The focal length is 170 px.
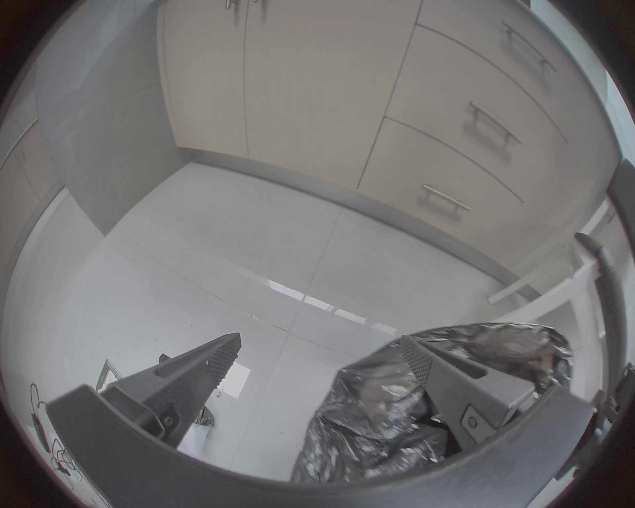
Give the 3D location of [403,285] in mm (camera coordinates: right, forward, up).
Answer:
(253, 465, -92)

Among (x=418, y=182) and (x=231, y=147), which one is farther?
(x=231, y=147)

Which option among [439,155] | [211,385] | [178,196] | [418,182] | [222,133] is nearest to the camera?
[211,385]

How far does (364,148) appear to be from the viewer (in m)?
0.377

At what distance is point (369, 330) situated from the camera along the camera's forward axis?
38.2 cm

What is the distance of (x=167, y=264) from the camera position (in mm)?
384

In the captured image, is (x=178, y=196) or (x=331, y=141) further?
(x=178, y=196)

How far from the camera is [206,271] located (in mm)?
397

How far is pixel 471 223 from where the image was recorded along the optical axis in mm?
401

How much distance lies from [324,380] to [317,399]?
0.137 ft

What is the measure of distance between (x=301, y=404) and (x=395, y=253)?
49.1cm

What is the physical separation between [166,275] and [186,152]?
62.4 centimetres

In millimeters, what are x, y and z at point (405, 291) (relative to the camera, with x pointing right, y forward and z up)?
(256, 456, -108)

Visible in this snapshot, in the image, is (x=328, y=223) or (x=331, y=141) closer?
(x=331, y=141)

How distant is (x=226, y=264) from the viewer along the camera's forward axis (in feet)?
1.370

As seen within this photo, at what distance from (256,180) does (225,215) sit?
21.2cm

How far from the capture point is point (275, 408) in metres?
0.263

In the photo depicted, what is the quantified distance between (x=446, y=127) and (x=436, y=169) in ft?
0.351

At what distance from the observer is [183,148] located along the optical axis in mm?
581

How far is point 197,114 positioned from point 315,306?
0.721 meters

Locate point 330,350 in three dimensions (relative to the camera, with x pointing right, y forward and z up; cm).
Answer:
(2.9, 34.6, -21.1)

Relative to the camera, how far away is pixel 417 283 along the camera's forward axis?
477mm

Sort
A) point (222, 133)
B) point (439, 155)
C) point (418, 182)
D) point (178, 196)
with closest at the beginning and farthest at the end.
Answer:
point (439, 155), point (418, 182), point (222, 133), point (178, 196)
